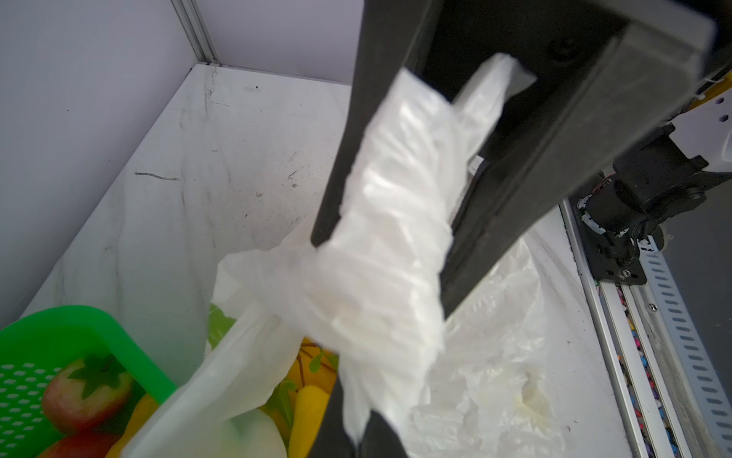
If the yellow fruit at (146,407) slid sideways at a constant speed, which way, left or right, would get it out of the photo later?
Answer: Right
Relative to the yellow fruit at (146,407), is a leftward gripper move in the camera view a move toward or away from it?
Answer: Toward
